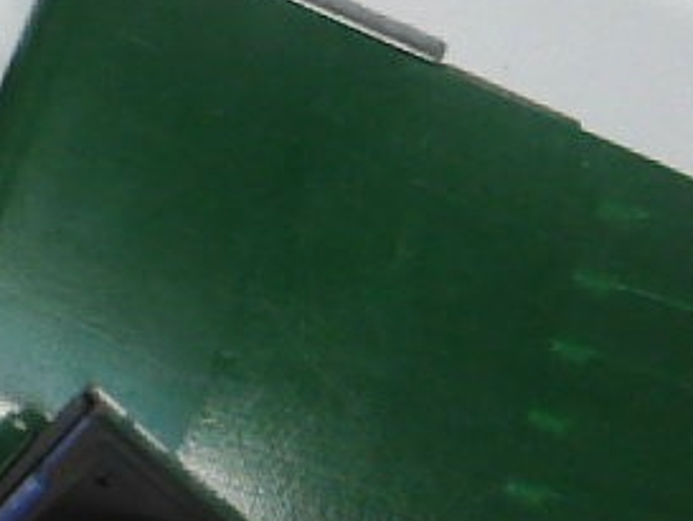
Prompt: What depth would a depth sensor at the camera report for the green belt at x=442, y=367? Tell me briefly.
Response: Around 25.1 cm.

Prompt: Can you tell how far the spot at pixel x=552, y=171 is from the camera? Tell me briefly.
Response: Its depth is about 26.4 cm.

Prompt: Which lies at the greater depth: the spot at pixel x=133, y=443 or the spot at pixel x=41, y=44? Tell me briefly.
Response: The spot at pixel x=41, y=44 is more distant.

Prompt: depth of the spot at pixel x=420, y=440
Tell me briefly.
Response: It's about 24.7 cm away.

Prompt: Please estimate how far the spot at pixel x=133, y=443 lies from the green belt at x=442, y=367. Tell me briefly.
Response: 8.6 cm or so.

